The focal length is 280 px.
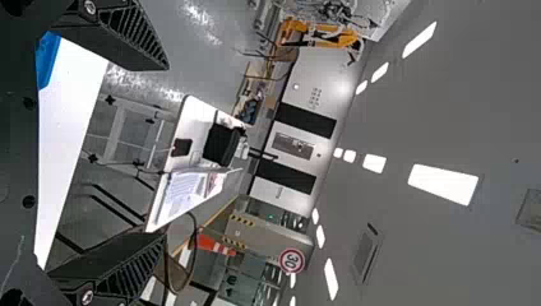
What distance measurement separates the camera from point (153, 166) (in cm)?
224.3

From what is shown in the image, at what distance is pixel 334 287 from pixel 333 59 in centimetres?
691.1

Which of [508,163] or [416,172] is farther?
[416,172]

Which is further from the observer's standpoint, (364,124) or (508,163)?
(364,124)

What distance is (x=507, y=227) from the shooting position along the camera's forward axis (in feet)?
6.198

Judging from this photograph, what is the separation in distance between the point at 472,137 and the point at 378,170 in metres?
2.184

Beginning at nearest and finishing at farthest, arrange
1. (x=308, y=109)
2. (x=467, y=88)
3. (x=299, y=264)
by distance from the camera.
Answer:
1. (x=467, y=88)
2. (x=299, y=264)
3. (x=308, y=109)

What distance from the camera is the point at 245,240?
778.9cm

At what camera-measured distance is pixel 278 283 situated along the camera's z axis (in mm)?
9859

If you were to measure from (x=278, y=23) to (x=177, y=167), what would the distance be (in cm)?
526.9

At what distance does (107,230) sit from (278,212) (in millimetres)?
7548

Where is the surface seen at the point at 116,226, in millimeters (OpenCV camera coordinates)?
(-1239, 601, 2203)

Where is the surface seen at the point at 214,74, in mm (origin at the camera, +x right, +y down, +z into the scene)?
(-683, -942, 3365)

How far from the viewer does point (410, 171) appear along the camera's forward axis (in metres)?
3.594

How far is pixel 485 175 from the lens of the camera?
2.262 metres

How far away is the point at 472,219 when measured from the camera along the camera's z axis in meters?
2.225

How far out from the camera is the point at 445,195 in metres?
2.675

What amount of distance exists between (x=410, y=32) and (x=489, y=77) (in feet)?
11.234

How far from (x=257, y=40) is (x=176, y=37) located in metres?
2.653

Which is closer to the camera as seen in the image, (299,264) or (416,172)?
(416,172)

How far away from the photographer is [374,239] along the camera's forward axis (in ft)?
12.921

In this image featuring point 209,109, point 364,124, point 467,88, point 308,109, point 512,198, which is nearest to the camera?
point 209,109

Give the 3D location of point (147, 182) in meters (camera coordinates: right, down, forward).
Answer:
(-1.107, 0.281, 2.465)
